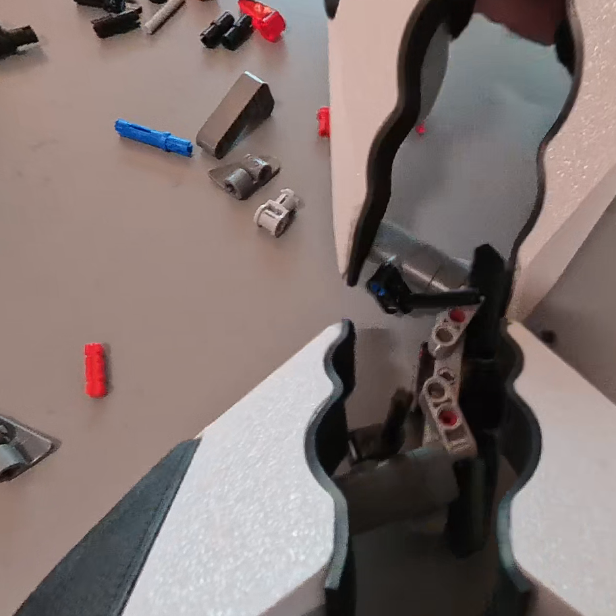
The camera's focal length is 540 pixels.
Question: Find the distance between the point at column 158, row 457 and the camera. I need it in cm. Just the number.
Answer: 15.7

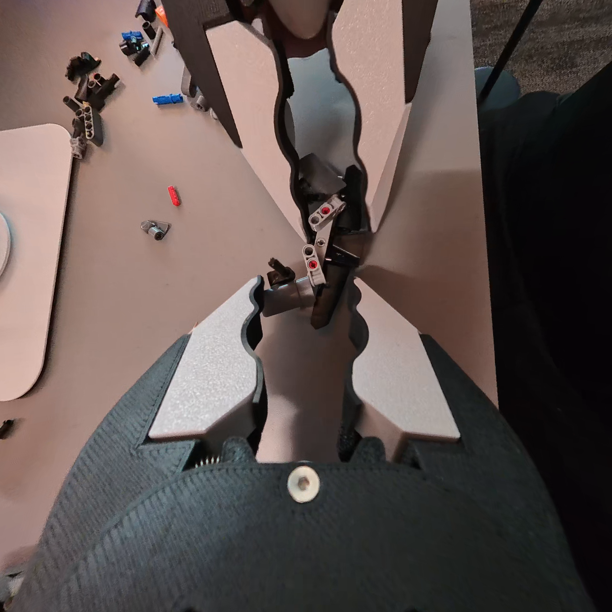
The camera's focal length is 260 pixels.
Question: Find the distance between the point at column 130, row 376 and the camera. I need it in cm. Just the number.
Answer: 17.9

